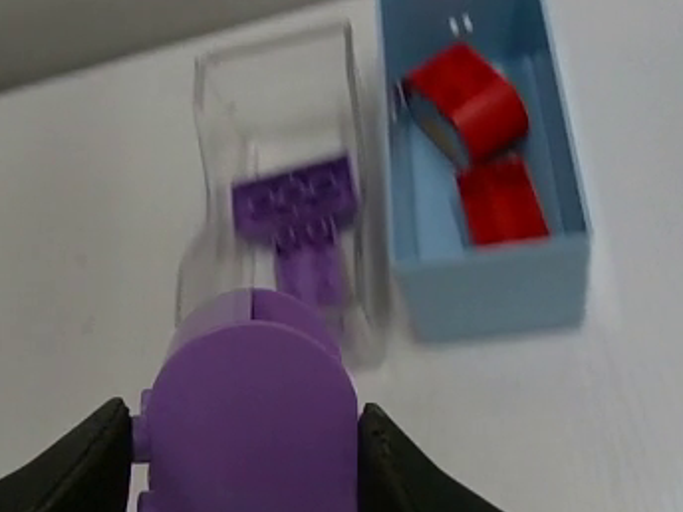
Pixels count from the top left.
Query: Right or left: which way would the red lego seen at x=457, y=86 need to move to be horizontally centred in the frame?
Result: left
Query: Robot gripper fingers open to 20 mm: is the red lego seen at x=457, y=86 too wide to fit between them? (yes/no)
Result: yes
